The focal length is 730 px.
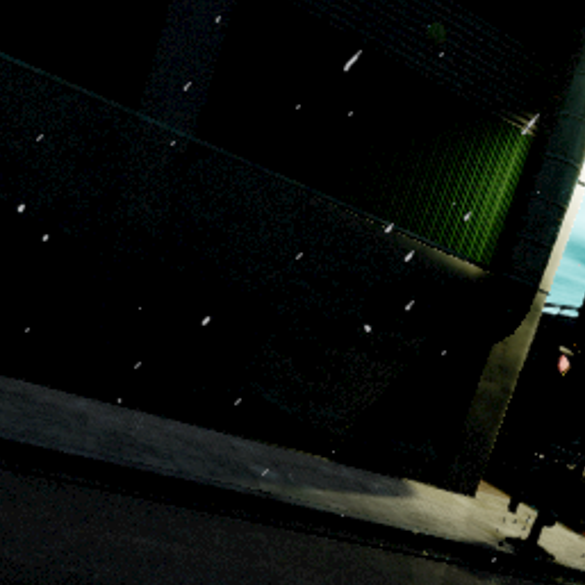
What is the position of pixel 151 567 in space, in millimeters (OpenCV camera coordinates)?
(-1433, 2812, 7398)

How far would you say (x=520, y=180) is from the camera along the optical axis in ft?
52.2

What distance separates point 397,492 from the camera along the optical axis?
45.1 ft

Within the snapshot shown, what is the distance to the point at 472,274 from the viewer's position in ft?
51.8

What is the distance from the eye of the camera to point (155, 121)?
1399 centimetres

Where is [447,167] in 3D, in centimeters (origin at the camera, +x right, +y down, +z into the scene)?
(326, -253, 1553)

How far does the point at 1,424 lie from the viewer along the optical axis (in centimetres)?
1030

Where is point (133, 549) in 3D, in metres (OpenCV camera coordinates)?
(-1.68, 2.74, 7.77)

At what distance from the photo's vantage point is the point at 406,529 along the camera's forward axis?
430 inches

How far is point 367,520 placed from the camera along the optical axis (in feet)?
35.4

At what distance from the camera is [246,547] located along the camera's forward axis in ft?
29.0

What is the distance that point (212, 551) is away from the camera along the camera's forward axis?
27.4ft

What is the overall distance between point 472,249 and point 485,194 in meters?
1.17
